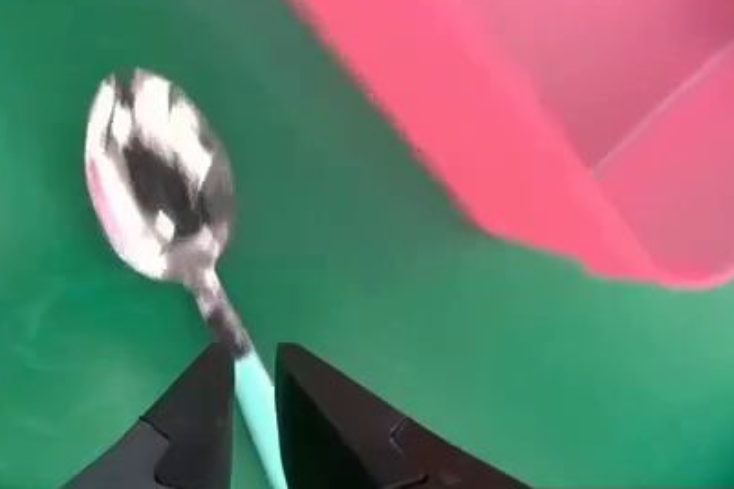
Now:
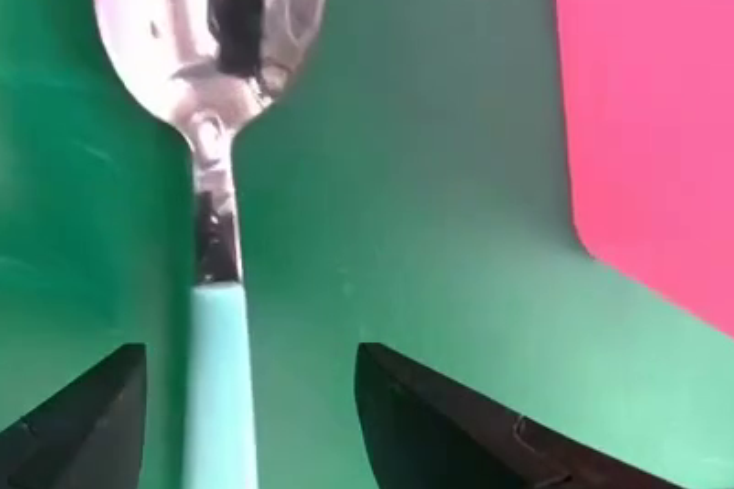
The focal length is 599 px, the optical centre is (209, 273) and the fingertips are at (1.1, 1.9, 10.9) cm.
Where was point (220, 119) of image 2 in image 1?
[197, 264]
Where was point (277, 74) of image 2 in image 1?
[218, 226]
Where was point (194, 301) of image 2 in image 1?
[235, 372]
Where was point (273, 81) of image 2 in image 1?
[218, 231]
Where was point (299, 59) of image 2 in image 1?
[234, 215]
